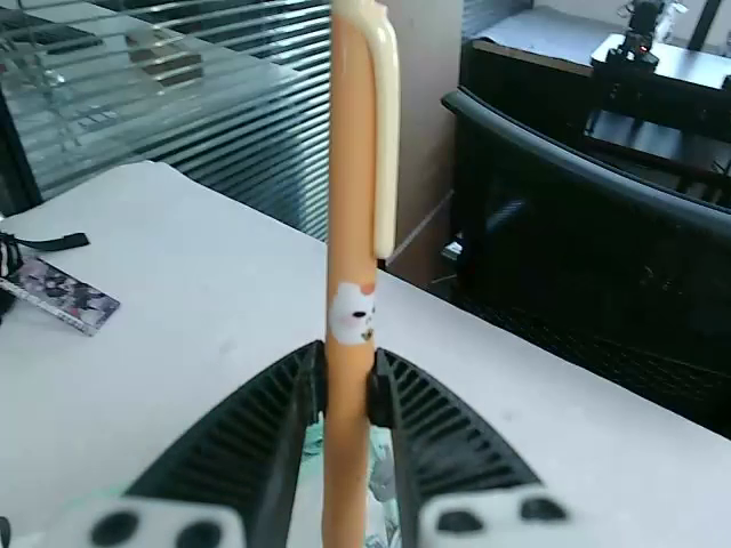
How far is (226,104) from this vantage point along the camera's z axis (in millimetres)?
873

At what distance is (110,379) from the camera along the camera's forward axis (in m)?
0.462

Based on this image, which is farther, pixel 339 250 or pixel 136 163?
pixel 136 163

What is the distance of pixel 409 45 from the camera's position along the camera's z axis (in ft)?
3.719

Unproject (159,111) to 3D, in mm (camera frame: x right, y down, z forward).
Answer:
(-323, -242, 768)

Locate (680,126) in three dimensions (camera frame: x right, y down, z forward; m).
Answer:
(0.697, -0.341, 1.189)

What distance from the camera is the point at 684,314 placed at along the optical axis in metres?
0.577

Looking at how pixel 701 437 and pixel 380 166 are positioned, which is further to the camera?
pixel 701 437

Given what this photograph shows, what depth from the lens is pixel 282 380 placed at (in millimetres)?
116

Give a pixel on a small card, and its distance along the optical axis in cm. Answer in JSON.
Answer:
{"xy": [63, 299], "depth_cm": 49.6}

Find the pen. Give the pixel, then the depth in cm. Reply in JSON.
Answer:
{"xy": [348, 227], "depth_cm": 11.8}

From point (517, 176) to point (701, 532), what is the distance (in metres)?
0.365

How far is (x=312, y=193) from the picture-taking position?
3.839 feet

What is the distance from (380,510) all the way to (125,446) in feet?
0.717

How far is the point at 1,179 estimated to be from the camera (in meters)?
0.593

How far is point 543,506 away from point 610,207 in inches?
20.16

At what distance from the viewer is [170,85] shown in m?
0.768

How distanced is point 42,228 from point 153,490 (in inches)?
24.87

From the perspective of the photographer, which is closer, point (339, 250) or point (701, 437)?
point (339, 250)
